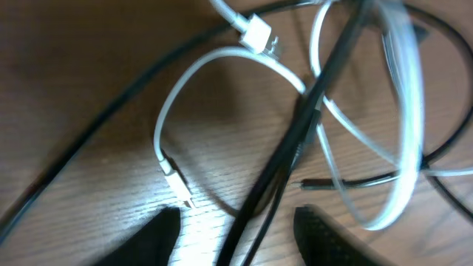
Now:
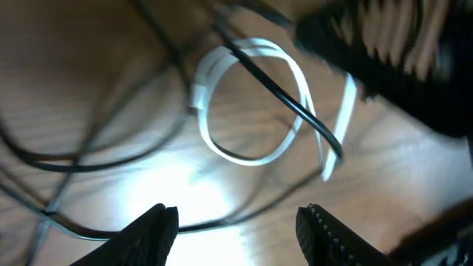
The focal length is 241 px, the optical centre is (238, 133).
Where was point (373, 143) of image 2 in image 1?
[439, 241]
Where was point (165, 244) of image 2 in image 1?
on the gripper
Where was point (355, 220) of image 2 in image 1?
out of view
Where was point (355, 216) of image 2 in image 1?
out of view
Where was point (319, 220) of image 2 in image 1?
on the gripper
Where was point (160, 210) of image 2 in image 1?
on the gripper
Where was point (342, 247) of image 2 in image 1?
on the gripper
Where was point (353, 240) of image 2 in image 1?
on the gripper
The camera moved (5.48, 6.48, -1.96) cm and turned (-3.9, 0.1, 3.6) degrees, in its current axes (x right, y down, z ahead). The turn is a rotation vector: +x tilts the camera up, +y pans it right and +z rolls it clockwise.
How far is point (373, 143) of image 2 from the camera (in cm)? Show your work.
In image 1: (439, 241)
Lens distortion: small
Without the rotation = (439, 241) rotated by (3.9, -0.1, -3.6) degrees = (439, 209)
Disparity in x = 439 − 373 = 66 px
Pixels from centre = 439 − 238 = 201 px
Depth = (focal length × move right − pixels from centre × move ahead) ÷ disparity = (241 × 5.48 − 201 × (-1.96)) ÷ 66 = (1320.68 − (-393.96)) ÷ 66 = 1714.64 ÷ 66 = 26.0 cm
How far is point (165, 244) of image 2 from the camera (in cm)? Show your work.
In image 1: it moves with the camera, so can't triangulate
Depth by eye ≈ 9.2 cm
